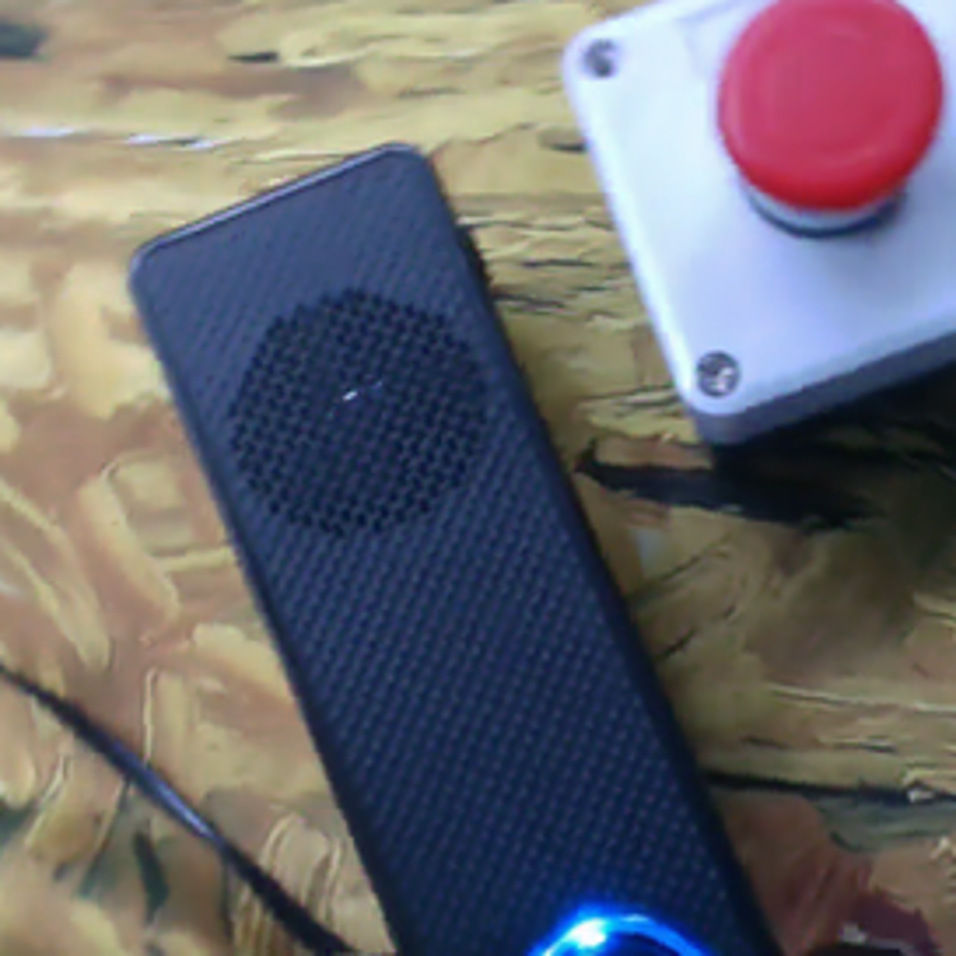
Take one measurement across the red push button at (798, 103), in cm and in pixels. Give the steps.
True size ≈ 3.2 cm
Edges: (719, 103), (940, 103)
Apparent size = 940 - 719 = 221 px
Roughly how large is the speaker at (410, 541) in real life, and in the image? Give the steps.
True size ≈ 13.6 cm
Edges: (262, 198), (573, 918)
Apparent size = √((573 - 262)² + (918 - 198)²) = 784 px
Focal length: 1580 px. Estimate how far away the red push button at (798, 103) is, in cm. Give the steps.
Depth = focal length × true size / apparent size = 1580 × 3.2 / 221 = 22.9 cm
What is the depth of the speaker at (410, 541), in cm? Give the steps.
Depth = focal length × true size / apparent size = 1580 × 13.6 / 784 = 27.4 cm
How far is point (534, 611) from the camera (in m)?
0.272
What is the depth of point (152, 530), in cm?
33.1
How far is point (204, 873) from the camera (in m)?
0.320
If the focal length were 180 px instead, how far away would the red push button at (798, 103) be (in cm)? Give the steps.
Depth = focal length × true size / apparent size = 180 × 3.2 / 221 = 2.6 cm
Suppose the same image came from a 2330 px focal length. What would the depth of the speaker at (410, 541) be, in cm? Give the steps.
Depth = focal length × true size / apparent size = 2330 × 13.6 / 784 = 40.4 cm
